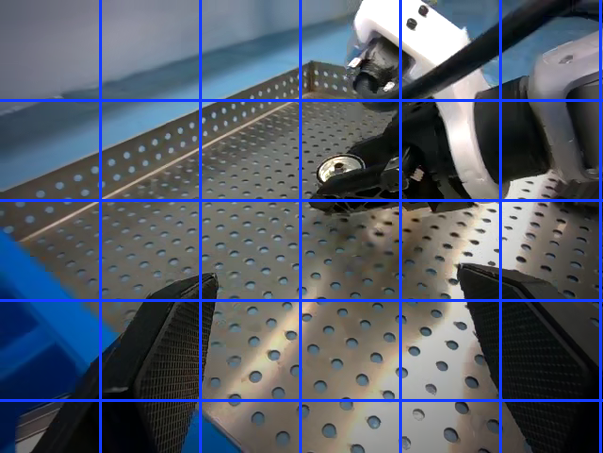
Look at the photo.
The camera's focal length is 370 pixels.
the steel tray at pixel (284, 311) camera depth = 8.9 in.
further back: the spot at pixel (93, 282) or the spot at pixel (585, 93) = The spot at pixel (93, 282).
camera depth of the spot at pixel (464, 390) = 7.4 in.
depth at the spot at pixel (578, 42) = 5.9 in.
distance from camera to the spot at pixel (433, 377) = 7.6 in.
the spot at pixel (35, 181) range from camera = 10.8 in.
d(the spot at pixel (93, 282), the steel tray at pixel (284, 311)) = 5.2 in.
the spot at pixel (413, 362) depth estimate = 7.8 in.
